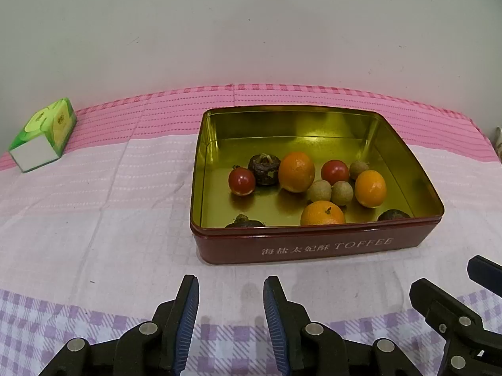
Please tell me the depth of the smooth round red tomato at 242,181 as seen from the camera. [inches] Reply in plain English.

I'd say 9.2 inches.

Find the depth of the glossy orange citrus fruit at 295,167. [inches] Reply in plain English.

Its depth is about 8.7 inches.

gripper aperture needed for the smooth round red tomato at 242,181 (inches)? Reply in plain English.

Probably around 1.1 inches.

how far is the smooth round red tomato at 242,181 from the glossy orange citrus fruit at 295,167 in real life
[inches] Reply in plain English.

Roughly 2.1 inches in a straight line.

